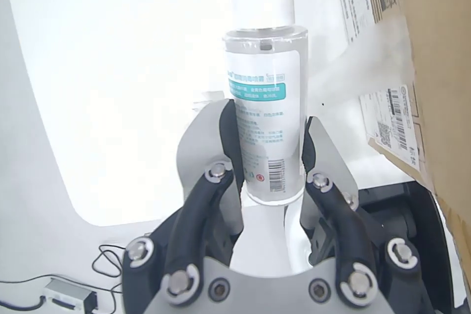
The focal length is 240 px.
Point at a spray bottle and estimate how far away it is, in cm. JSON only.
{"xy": [267, 50], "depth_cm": 9.6}
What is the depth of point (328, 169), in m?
0.100
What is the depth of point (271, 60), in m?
0.098
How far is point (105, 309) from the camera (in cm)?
117.4
